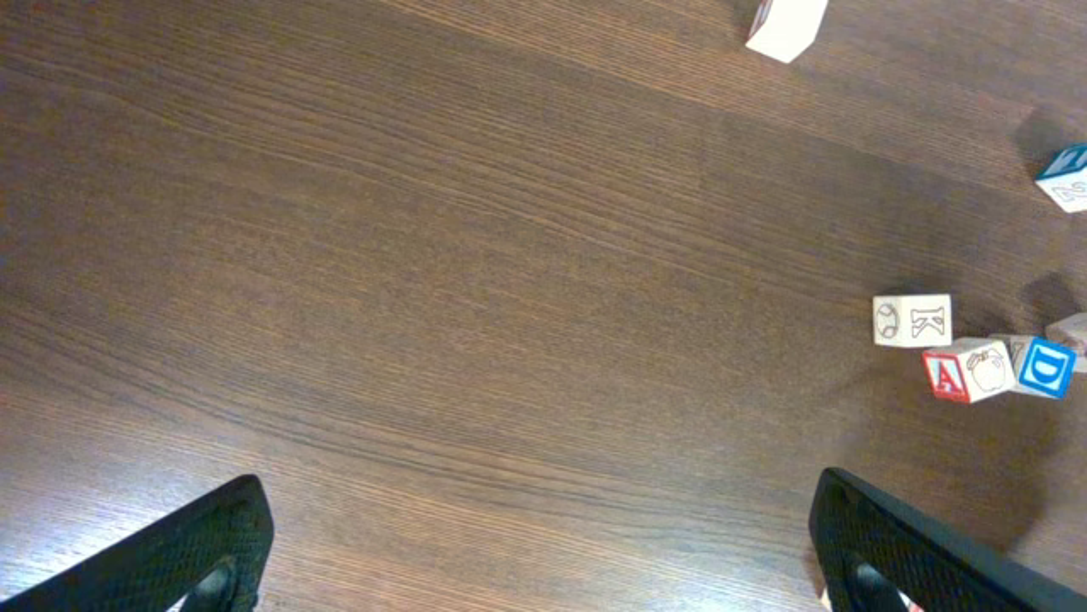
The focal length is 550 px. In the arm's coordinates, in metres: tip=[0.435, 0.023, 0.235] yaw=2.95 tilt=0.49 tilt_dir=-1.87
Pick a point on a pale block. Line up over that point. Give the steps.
Pale block: pixel (968, 366)
Going straight down, the gripper lands at: (520, 375)
Error right in the picture ≈ 0.263 m
Error up in the picture ≈ 0.008 m
Picture right, in the arm's axes = (cos(yaw), sin(yaw)) = (cos(2.95), sin(2.95)) = (-0.982, 0.190)
Picture up, in the arm's axes = (-sin(yaw), cos(yaw)) = (-0.190, -0.982)
Move = error right * picture right + error up * picture up = 0.263 * (-0.982, 0.190) + 0.008 * (-0.190, -0.982) = (-0.260, 0.042) m
New position = tip + move = (0.435, 0.023) + (-0.260, 0.042) = (0.175, 0.065) m
Distance to move = sqrt((-0.260)^2 + 0.042^2) = 0.263 m
Lined up before the move (within 0.02 m)? 0.263 >= 0.02, so no
